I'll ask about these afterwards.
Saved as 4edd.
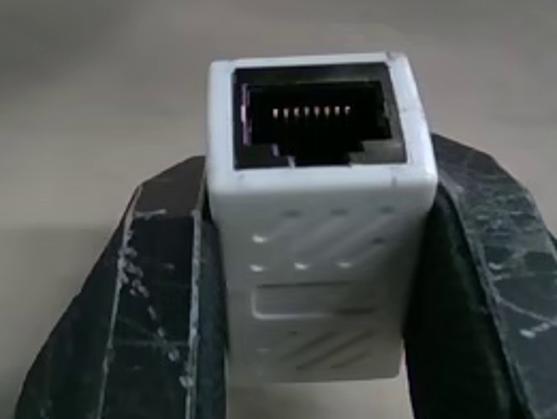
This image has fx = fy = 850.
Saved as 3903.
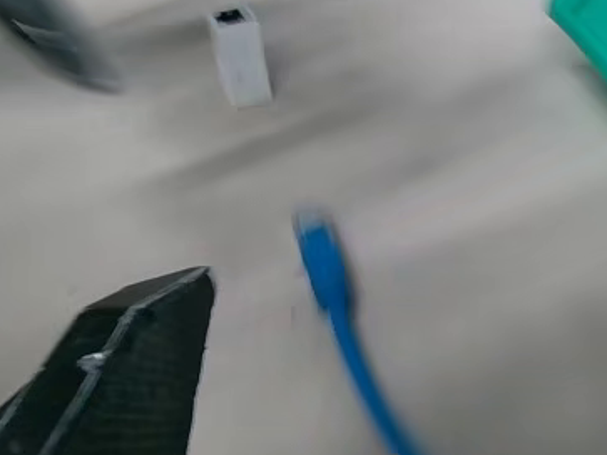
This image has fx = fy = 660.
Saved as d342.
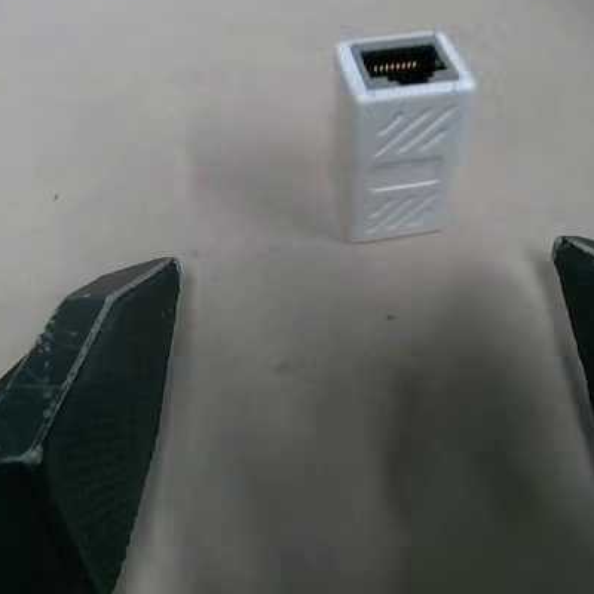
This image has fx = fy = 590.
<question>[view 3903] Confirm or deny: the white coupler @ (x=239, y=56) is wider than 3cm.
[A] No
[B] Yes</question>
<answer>[A]</answer>
